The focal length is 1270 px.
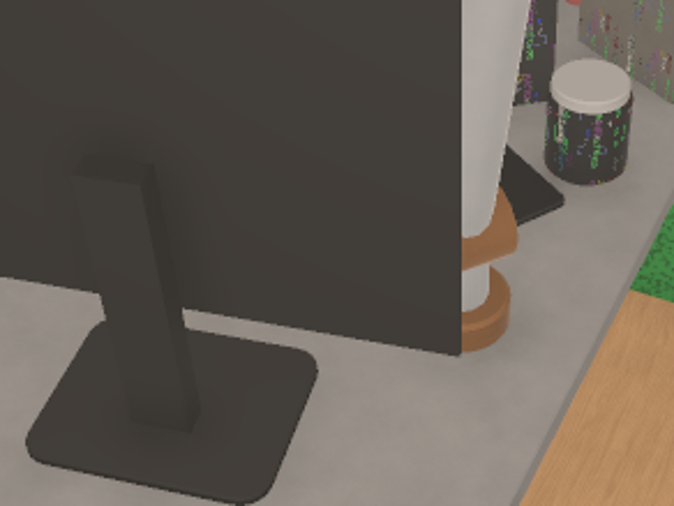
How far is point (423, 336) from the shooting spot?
0.96 metres

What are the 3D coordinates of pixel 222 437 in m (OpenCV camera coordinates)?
(-0.095, 0.154, 1.082)

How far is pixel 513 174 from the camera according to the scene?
1316 mm

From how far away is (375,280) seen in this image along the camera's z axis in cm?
93.8

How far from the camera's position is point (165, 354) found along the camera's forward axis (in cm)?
102.6

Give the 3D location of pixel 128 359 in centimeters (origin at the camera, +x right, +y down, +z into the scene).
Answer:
(-16.9, 8.6, 104.4)

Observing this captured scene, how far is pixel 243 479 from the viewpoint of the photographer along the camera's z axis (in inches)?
41.28

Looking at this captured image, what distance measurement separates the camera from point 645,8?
1372mm

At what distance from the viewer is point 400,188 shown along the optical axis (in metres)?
0.87

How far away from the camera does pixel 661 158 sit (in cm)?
133.4

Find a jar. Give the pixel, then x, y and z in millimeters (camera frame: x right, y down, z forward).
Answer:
(587, 123), at (247, -127, 1247)

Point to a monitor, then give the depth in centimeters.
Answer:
(148, 169), 91.8 centimeters
